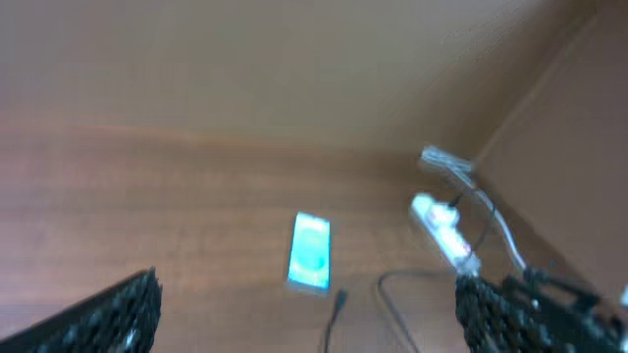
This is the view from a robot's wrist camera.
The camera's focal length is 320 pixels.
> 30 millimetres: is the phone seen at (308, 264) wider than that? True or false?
True
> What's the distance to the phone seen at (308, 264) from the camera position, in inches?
20.9
